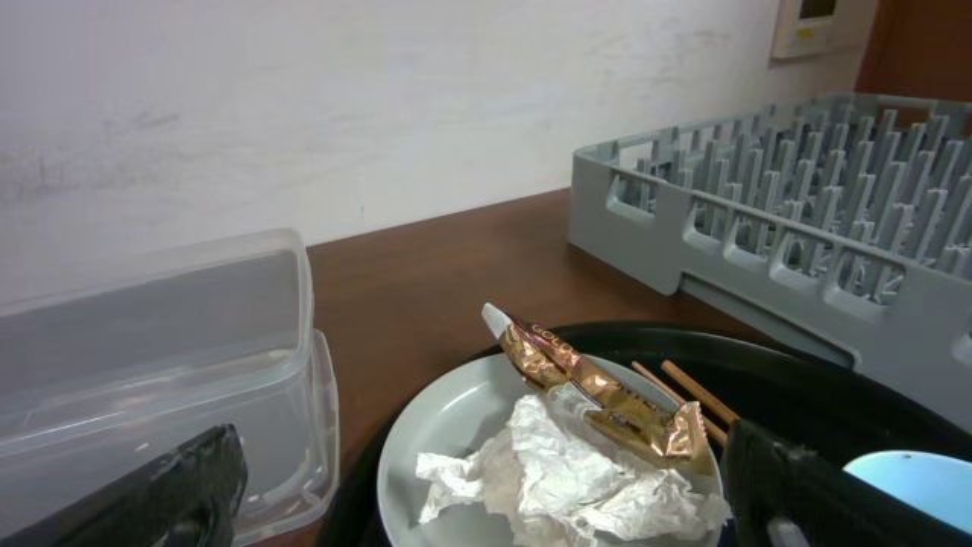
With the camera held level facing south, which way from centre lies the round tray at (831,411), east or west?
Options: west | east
west
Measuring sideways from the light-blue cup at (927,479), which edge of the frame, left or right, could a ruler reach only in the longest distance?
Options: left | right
left
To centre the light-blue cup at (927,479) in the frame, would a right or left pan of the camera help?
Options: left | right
right
